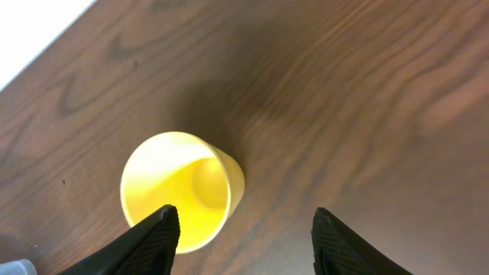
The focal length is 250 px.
Query: What left-right shift would put the TCP in line with the yellow cup near <179, 187>? Answer in cm.
Result: Left by 5.6 cm.
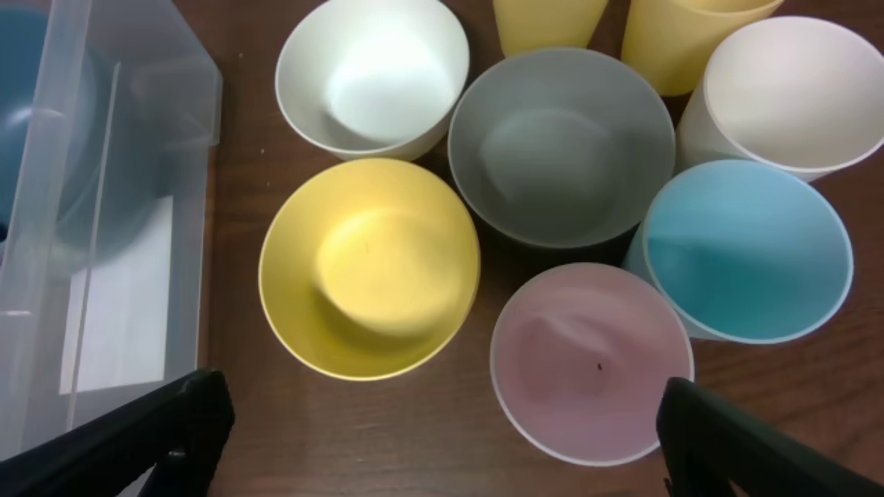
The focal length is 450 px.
Query: What left-right shift would put the TCP in line with the yellow bowl near <369, 269>? Answer in cm.
Result: Left by 4.3 cm.
